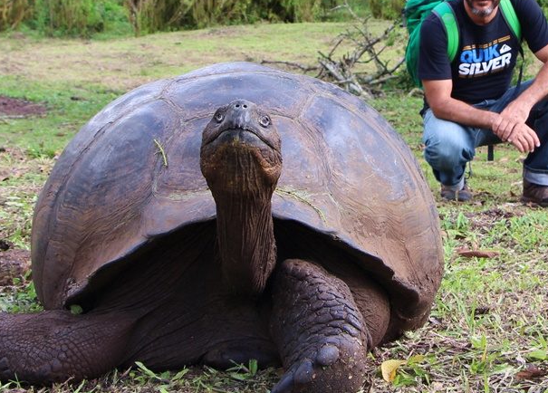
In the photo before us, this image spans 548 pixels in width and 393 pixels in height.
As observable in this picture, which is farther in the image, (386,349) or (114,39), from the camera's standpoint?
(114,39)

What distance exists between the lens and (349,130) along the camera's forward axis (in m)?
2.64

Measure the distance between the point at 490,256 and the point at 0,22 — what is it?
39.3ft

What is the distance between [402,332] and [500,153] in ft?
12.1

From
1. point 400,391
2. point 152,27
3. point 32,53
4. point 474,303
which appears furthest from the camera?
point 152,27

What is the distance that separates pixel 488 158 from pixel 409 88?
3.86 metres

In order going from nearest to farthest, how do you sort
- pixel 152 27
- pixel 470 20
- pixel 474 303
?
pixel 474 303
pixel 470 20
pixel 152 27

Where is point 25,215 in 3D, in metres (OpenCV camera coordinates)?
(-1.01, 0.07, 4.16)

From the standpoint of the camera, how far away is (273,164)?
204 centimetres

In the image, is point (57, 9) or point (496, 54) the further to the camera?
point (57, 9)

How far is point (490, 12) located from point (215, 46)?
7865mm

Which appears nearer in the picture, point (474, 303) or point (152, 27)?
point (474, 303)

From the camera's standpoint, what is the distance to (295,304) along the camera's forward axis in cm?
227

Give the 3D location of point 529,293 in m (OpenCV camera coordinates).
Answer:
(0.78, 0.30, 3.08)

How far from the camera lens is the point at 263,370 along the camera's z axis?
2460mm

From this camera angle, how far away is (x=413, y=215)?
2.66 m

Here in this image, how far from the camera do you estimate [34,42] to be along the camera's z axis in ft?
44.0

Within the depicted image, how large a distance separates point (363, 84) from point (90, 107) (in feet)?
7.90

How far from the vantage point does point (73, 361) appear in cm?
239

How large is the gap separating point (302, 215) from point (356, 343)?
1.04ft

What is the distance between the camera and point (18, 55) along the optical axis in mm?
11991

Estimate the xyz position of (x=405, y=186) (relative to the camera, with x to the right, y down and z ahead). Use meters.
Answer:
(0.35, -0.03, 2.69)

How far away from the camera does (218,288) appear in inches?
96.7
